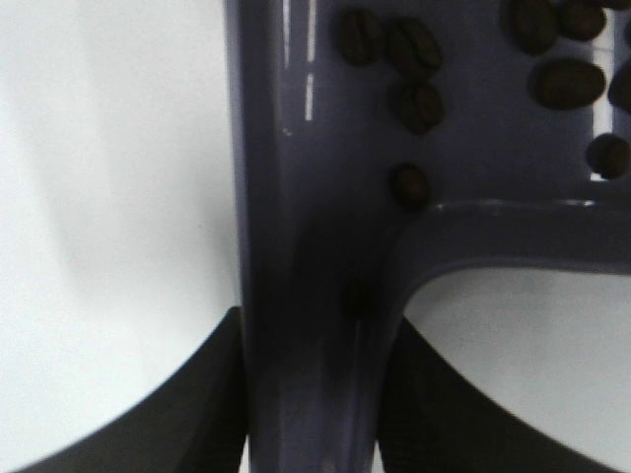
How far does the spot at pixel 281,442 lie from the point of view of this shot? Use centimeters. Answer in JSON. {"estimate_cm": 13.1}
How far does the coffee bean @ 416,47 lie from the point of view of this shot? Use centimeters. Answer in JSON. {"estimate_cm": 9.9}
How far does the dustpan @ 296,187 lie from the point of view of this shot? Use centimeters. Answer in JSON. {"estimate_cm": 11.2}
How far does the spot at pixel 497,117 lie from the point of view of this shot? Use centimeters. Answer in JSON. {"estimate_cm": 10.6}
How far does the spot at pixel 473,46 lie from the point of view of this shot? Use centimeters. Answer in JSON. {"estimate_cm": 10.1}
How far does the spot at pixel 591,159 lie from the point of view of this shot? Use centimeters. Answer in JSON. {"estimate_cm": 10.8}
